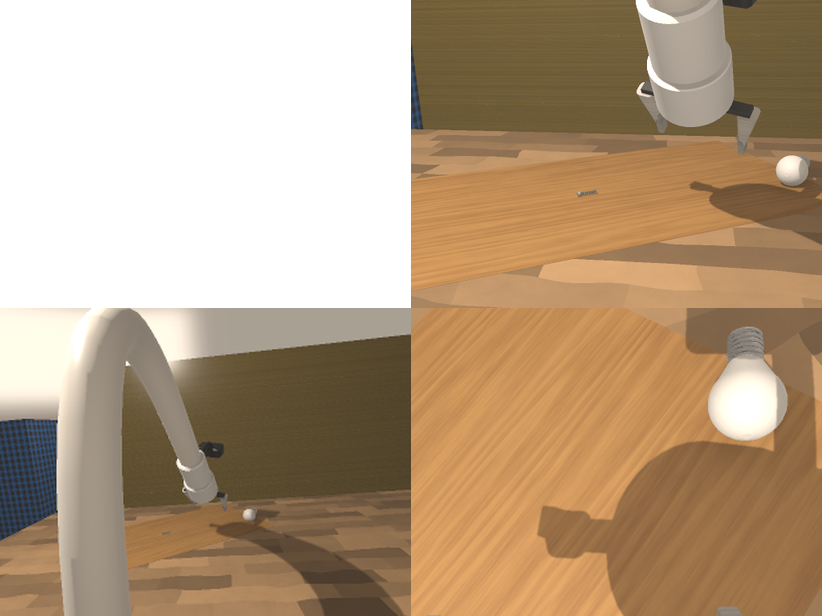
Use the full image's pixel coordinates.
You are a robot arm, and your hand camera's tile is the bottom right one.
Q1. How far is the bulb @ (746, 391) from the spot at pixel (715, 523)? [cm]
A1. 6.1 cm

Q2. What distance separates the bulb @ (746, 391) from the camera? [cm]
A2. 18.9 cm

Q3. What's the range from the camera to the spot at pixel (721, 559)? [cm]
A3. 19.5 cm

